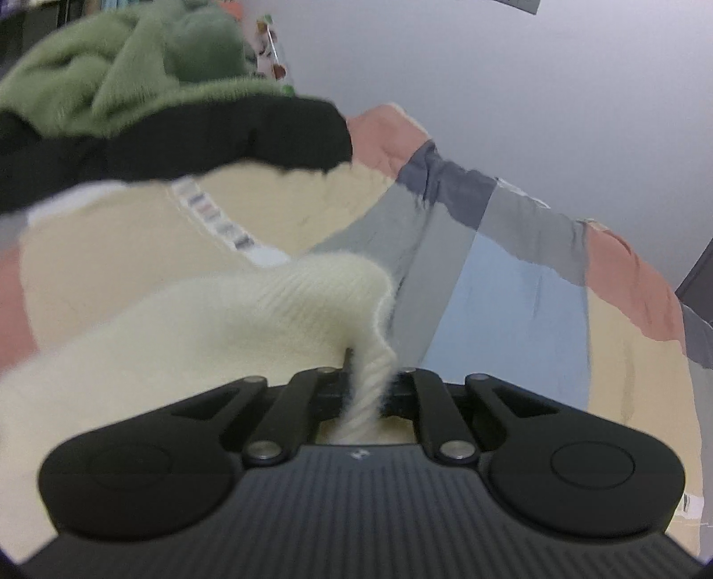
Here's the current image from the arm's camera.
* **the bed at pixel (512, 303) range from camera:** 299 millimeters.
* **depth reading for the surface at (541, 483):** 42 millimeters.
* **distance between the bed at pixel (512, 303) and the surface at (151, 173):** 418 millimeters.
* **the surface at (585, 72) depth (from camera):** 864 millimeters.
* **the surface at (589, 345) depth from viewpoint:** 270 millimeters.
